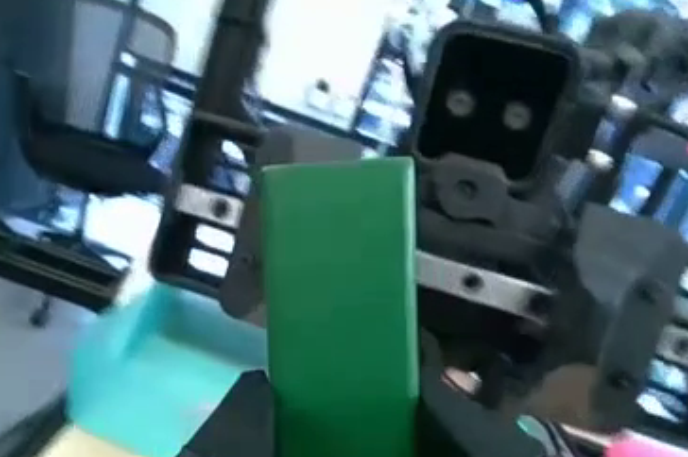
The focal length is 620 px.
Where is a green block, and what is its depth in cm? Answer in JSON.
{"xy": [335, 204], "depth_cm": 9.5}
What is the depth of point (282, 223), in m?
0.10
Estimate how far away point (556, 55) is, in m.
0.18
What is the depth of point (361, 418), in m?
0.10
